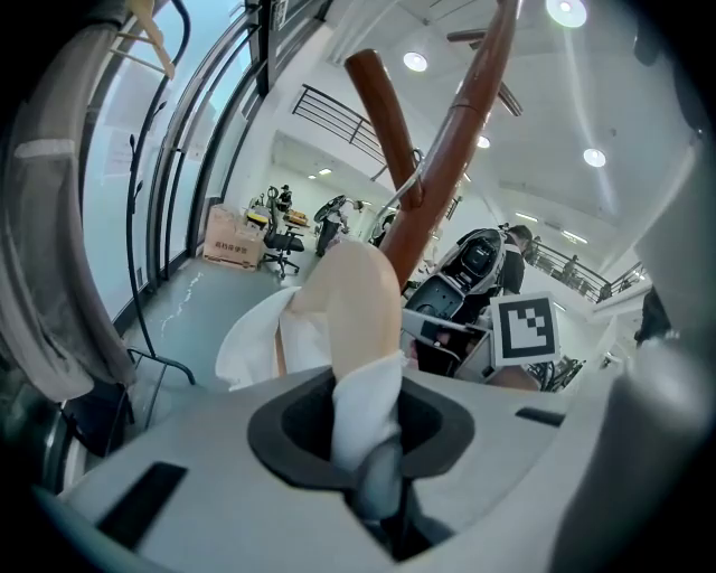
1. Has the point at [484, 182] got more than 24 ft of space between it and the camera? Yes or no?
no
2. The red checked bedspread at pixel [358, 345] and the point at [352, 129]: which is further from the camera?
not in this picture
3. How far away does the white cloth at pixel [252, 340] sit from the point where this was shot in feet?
0.4 ft
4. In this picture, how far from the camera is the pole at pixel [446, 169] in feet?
0.3 ft
